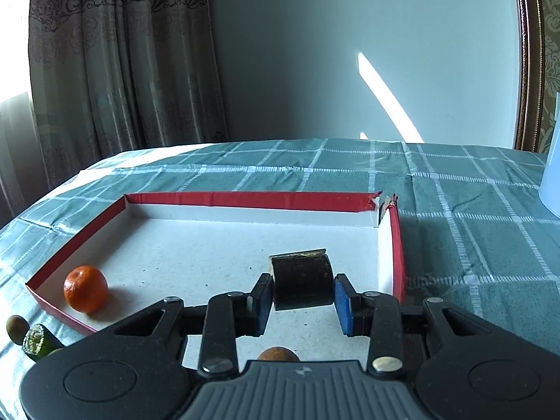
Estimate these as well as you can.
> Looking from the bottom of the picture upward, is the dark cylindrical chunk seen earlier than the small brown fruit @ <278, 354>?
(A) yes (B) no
B
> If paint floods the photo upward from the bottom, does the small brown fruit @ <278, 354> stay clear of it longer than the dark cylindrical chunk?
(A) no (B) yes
A
